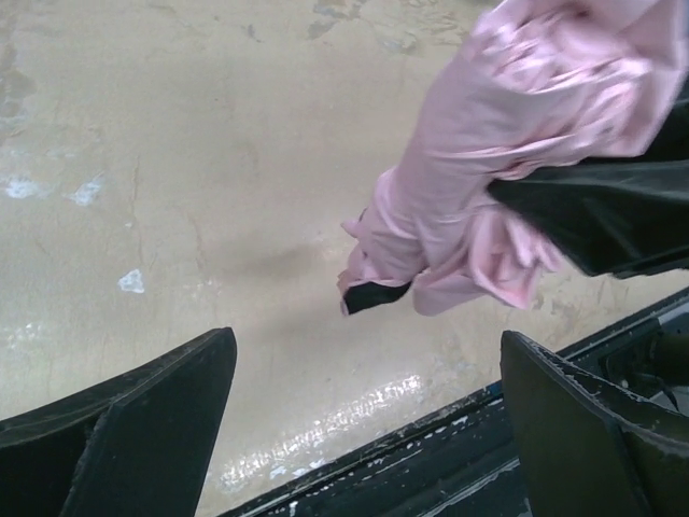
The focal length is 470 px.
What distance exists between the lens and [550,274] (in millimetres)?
507

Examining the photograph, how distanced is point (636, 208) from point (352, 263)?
13.7cm

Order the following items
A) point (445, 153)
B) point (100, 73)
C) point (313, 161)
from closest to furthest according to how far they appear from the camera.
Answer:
point (445, 153) < point (100, 73) < point (313, 161)

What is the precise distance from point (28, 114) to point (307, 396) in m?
0.285

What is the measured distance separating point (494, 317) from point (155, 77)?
37.4cm

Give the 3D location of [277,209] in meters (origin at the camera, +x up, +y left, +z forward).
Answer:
(0.041, 0.055, 0.396)

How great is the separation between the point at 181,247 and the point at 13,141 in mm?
126

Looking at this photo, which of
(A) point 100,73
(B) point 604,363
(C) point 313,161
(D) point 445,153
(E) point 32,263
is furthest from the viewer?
(B) point 604,363

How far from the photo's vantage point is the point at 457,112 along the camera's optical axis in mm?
155

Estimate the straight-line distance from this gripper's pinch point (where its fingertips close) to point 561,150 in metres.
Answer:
0.095

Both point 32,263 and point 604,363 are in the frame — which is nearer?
point 32,263

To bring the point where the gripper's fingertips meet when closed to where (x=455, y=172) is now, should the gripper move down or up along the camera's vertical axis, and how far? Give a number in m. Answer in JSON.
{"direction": "up", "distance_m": 0.057}

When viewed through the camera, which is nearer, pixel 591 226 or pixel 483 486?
pixel 591 226

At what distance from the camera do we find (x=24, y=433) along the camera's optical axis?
0.074 meters

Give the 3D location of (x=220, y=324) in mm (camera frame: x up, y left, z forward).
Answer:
(-51, 94, 366)

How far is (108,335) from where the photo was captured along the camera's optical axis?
336 millimetres

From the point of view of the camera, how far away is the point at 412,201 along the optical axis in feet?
0.636

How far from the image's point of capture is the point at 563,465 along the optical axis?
89 mm

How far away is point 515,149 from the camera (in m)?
0.157

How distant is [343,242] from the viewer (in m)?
0.415

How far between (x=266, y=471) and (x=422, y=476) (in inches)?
5.50

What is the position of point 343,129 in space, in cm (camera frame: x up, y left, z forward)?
(11.9, -0.1, 43.2)

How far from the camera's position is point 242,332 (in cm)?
37.1

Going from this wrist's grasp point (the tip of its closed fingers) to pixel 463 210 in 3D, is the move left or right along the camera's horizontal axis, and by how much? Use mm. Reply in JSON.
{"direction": "right", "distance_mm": 43}

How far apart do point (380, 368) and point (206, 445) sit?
29.6 cm

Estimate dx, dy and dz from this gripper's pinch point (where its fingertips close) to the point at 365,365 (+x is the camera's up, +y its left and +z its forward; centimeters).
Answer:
(-6.8, -1.2, 25.7)

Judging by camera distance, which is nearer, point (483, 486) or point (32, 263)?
point (32, 263)
